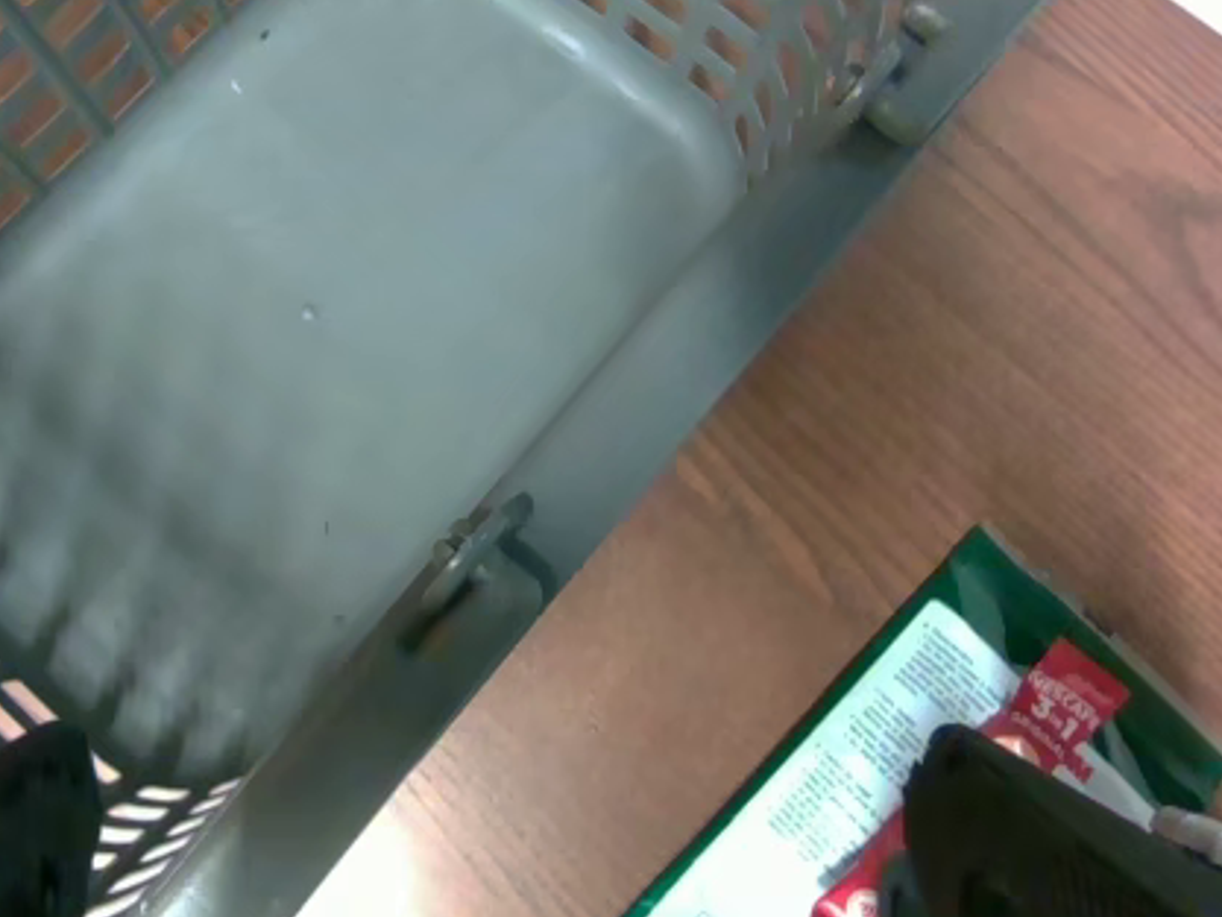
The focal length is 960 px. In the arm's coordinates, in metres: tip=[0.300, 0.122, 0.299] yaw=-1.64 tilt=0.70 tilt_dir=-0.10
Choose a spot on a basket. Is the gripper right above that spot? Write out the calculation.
Basket: at (153, 452)
Going straight down, the gripper lands at: (471, 699)
Gap right in the picture ≈ -0.135 m
Gap up in the picture ≈ 0.100 m
Picture right, in the arm's axes = (cos(yaw), sin(yaw)) = (cos(-1.64), sin(-1.64)) = (-0.069, -0.998)
Picture up, in the arm's axes = (-sin(yaw), cos(yaw)) = (0.998, -0.069)
Move = gap right · picture right + gap up · picture up = -0.135 · (-0.069, -0.998) + 0.100 · (0.998, -0.069) = (0.109, 0.128) m
Target = tip + move = (0.300, 0.122) + (0.109, 0.128) = (0.409, 0.250) m
Length of the move = √(0.109² + 0.128²) = 0.168 m
Lined up (within 0.02 m)? 0.168 ≥ 0.02, so no
